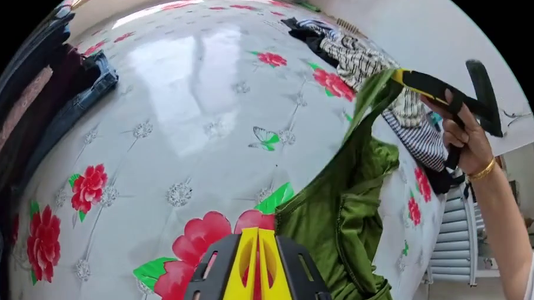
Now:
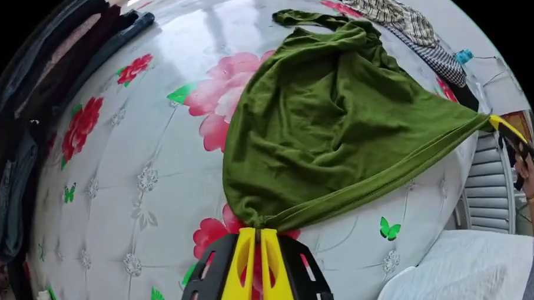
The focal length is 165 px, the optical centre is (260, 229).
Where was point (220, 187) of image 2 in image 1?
out of view
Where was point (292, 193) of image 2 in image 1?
out of view
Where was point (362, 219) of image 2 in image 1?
out of view
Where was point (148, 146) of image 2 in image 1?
out of view
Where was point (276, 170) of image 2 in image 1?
out of view
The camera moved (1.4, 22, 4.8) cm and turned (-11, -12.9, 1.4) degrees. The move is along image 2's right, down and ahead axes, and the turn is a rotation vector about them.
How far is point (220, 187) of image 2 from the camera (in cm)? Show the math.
In image 1: out of view, so can't triangulate
Estimated depth ≈ 18.7 cm
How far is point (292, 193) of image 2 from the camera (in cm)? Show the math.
In image 1: out of view, so can't triangulate
Estimated depth ≈ 19.0 cm
